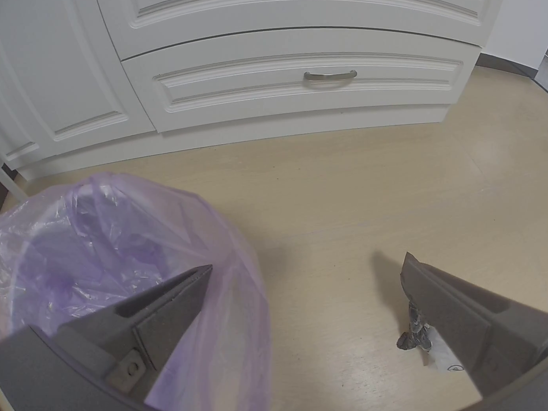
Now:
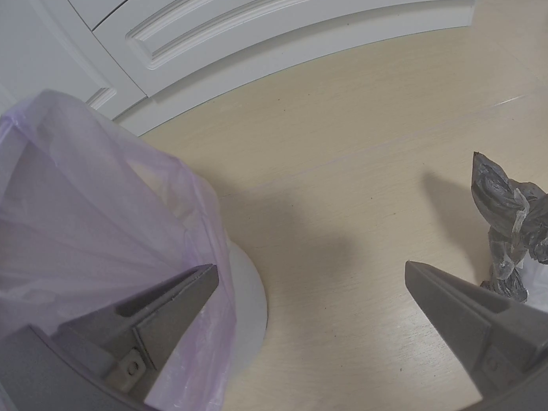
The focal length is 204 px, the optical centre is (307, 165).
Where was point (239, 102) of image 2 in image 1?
[239, 158]
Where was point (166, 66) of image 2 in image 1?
[183, 112]
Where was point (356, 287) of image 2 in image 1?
[316, 326]
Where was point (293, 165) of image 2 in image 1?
[279, 230]
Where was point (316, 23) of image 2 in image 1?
[317, 109]
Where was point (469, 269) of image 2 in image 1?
[395, 323]
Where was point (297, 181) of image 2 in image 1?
[282, 243]
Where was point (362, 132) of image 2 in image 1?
[336, 212]
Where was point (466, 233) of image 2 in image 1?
[396, 298]
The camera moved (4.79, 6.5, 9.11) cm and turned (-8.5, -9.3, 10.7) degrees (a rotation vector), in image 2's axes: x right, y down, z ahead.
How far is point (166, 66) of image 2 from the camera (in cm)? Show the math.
Same point in image 1: (183, 112)
Lens distortion: too large to triangulate
Estimated depth ≈ 32.1 cm
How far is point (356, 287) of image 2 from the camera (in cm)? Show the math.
Same point in image 1: (316, 326)
Lens distortion: too large to triangulate
Estimated depth ≈ 19.1 cm
